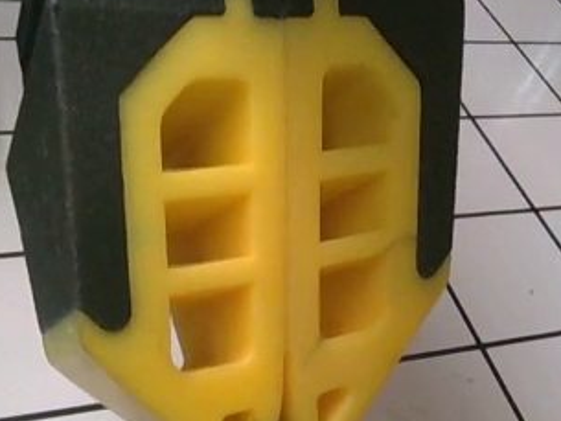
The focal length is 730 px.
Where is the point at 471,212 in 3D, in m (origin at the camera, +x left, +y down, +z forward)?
(-0.130, 0.002, 0.501)

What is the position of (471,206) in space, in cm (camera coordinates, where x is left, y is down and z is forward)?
(-13.0, -0.2, 50.4)

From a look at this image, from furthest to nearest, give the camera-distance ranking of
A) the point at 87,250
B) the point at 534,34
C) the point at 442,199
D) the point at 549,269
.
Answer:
the point at 534,34, the point at 549,269, the point at 442,199, the point at 87,250

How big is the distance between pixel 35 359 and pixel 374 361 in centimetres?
28.7

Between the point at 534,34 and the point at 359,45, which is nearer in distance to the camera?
the point at 359,45

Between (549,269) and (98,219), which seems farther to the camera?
(549,269)

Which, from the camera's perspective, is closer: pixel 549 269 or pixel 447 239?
pixel 447 239

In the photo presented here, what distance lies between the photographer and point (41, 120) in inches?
3.25

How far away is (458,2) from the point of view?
9.7 centimetres

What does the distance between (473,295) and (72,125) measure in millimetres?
401

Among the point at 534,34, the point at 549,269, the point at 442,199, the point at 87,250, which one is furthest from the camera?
the point at 534,34

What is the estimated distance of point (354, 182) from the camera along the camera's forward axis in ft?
0.31

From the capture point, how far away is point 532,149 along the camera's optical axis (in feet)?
1.87

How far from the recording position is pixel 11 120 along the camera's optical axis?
0.46 metres

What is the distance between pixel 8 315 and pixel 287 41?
1.034ft

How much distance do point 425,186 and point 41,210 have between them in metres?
0.05

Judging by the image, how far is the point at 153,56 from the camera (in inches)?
3.10

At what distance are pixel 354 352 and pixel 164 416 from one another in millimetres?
27

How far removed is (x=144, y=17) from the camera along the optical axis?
0.255ft

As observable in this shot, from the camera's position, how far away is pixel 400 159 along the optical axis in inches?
3.74

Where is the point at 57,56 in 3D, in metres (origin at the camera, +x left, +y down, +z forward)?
(0.023, -0.015, 0.074)

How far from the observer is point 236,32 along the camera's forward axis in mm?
83
